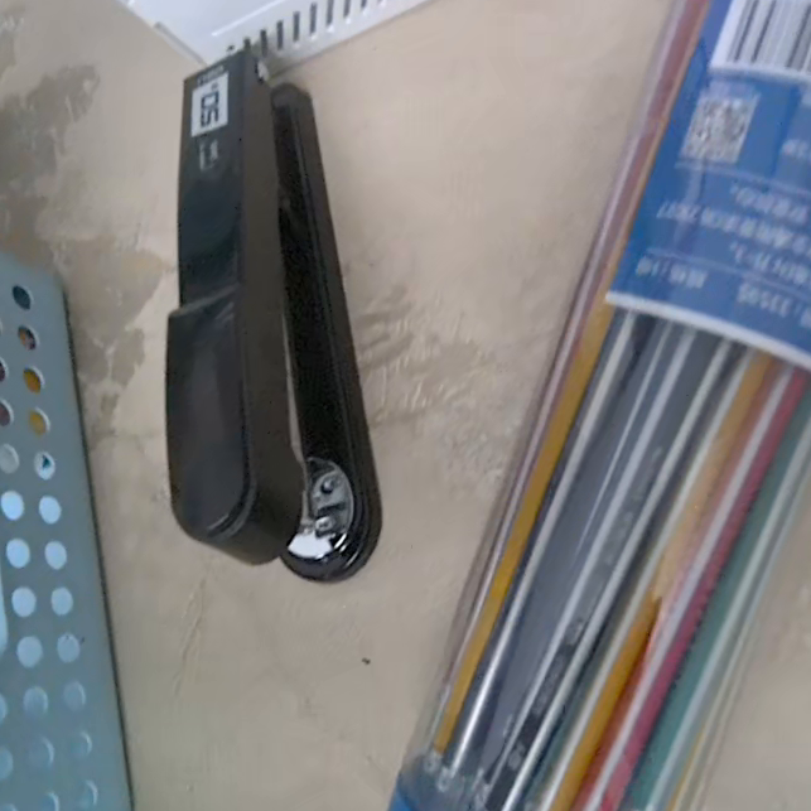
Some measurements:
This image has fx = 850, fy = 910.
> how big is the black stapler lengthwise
145 mm
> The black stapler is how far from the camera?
221 mm
